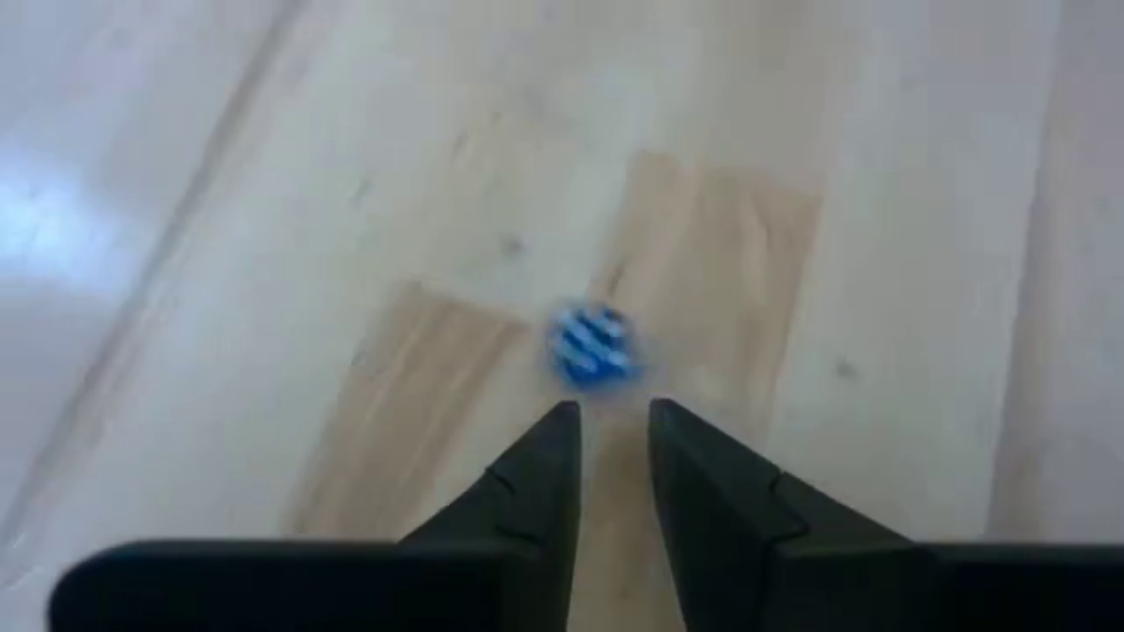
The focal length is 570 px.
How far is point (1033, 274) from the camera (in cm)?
12.2
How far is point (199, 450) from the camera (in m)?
0.11
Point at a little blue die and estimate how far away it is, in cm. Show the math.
Pixel: (596, 341)
Opposite edges: (548, 346), (636, 346)
Size in the image = 636 − 548 = 88 px
Physical size ≈ 1.8 cm
Depth = focal length × physical size / size in the image = 570 × 1.8 / 88 = 11.7 cm
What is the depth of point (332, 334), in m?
0.12
